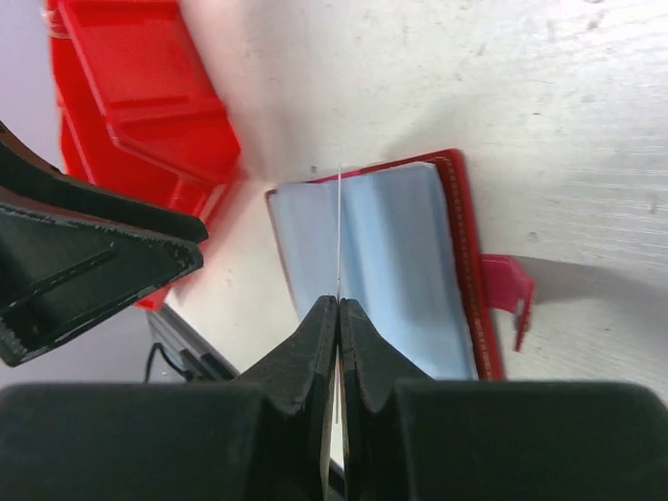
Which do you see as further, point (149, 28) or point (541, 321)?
point (149, 28)

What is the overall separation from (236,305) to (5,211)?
0.256 m

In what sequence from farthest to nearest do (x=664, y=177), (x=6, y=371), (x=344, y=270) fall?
1. (x=6, y=371)
2. (x=344, y=270)
3. (x=664, y=177)

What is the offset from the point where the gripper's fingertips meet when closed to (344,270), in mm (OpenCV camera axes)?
(5, -7, 90)

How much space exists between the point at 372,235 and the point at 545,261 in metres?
0.081

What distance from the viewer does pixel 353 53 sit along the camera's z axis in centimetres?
19.8

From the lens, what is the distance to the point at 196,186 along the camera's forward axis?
29.8 cm

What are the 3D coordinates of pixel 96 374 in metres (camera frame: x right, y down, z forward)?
(-0.398, 0.208, 0.768)

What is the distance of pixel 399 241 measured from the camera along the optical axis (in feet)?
0.642

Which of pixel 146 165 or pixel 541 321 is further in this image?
pixel 146 165

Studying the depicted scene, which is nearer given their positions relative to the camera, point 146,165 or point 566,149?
point 566,149

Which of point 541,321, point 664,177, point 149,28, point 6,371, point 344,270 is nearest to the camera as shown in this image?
point 664,177

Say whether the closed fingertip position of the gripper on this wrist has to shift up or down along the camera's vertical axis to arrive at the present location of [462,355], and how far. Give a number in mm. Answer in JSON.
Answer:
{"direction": "down", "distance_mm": 25}

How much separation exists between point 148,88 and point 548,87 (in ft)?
0.814

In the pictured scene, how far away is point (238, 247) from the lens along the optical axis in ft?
1.226

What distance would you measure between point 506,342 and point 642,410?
0.497ft

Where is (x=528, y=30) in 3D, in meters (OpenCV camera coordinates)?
(0.059, -0.066, 0.134)

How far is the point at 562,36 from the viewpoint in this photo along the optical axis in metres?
0.126

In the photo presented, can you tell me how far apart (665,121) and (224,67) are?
0.262m

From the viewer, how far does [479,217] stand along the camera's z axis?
0.553 ft

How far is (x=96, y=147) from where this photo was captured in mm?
375

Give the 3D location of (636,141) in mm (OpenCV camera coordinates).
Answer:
(82, -29, 119)

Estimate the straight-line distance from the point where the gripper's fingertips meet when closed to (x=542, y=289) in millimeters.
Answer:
72

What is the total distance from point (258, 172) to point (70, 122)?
18.7 centimetres

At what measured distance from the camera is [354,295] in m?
0.237

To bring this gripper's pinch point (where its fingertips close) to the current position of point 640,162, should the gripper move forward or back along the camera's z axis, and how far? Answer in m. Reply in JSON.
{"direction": "back", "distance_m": 0.030}

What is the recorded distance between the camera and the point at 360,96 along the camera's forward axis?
0.666ft
